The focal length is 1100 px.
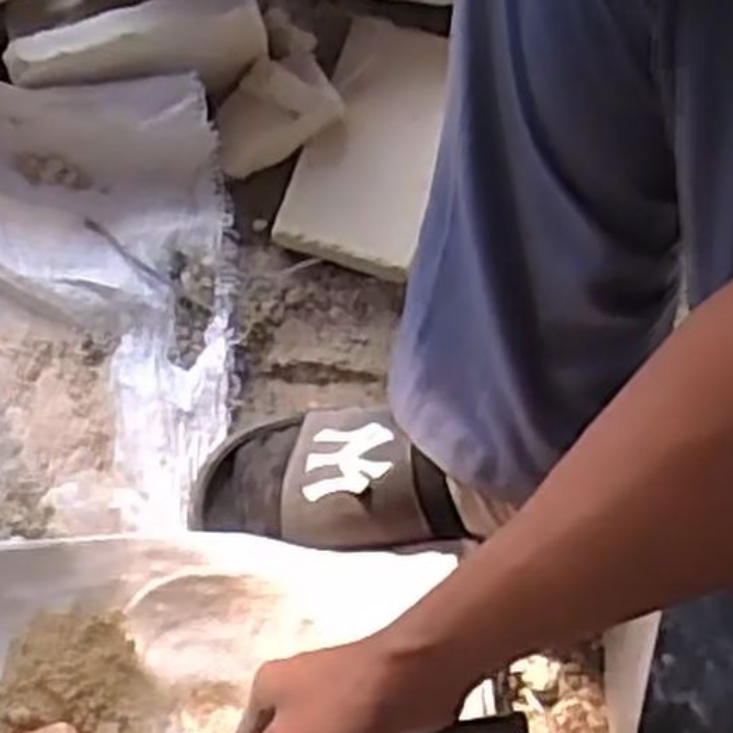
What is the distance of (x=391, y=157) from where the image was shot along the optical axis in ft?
2.545

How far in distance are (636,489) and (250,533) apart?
0.268 m

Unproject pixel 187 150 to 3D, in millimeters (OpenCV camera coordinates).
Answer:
(-128, -153, 773)

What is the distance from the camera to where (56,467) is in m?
0.686

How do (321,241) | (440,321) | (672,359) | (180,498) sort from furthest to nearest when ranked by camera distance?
(321,241) > (180,498) > (440,321) > (672,359)

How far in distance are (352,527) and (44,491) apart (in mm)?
200

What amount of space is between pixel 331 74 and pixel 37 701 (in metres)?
0.502

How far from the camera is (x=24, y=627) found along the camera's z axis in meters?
0.642

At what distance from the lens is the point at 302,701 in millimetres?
517

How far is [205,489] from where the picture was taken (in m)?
0.671

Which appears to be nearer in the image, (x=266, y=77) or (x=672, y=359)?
(x=672, y=359)

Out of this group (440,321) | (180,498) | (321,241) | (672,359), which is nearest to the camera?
(672,359)

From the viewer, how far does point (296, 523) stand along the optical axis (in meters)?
0.631

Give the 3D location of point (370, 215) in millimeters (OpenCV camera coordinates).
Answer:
(2, -105, 762)

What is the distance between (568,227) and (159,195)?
14.40 inches

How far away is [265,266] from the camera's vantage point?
0.770 metres

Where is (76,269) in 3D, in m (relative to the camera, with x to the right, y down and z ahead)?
(-0.197, -0.066, 0.733)

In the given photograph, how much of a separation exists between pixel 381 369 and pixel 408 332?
0.131m

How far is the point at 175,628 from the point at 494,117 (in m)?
0.342

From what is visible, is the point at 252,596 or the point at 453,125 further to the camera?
the point at 252,596

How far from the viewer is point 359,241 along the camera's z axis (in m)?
0.756

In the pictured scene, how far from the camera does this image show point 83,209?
2.513ft
